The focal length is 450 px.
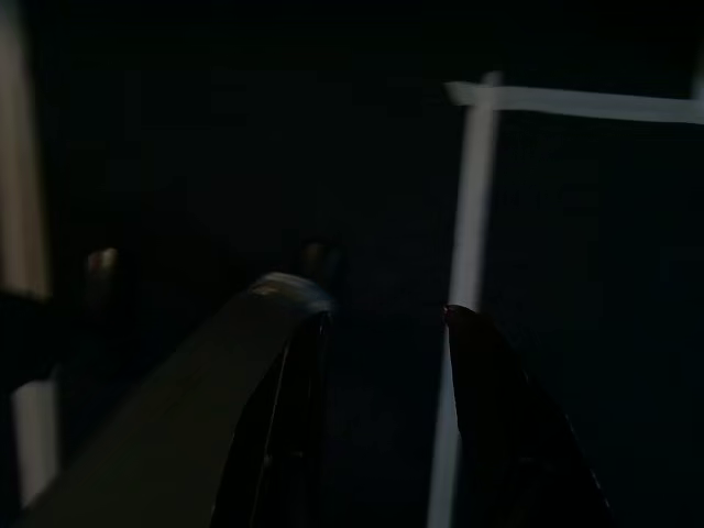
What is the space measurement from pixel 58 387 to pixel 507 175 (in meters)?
0.765

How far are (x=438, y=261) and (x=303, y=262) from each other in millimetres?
203

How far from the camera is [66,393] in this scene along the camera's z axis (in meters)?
0.695

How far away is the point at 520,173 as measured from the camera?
652mm

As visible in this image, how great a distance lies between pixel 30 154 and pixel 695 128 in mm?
976

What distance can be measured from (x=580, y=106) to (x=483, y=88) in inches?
5.70

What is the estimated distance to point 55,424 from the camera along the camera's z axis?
705 mm

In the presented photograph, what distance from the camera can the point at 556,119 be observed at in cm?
64.2

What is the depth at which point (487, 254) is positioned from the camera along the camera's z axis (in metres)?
0.669

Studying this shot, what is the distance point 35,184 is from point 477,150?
651mm

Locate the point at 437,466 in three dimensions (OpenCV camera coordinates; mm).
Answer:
(137, 336, 708)

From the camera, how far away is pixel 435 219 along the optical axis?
66.1 cm

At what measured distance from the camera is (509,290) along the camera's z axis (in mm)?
678

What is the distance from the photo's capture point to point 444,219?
66.2 centimetres

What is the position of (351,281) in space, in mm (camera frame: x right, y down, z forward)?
(-1, 36, 671)

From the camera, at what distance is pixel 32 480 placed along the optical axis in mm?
717

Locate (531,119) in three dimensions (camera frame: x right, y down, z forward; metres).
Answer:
(0.261, -0.200, 0.642)

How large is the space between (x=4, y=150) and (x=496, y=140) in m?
0.714
